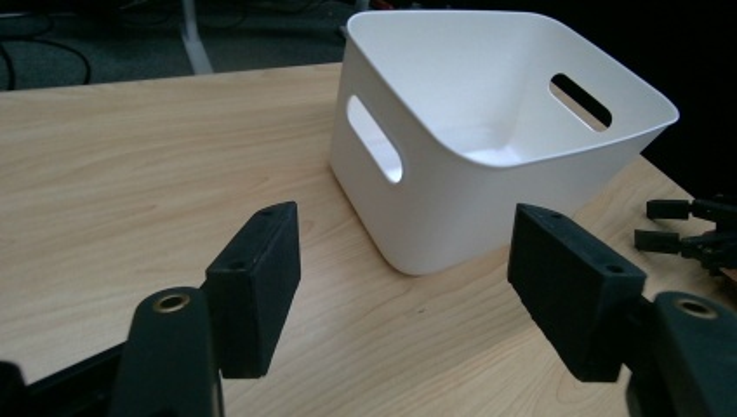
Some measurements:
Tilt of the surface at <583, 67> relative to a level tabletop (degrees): 86°
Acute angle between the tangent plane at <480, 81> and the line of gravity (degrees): 5°
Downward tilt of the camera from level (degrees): 49°
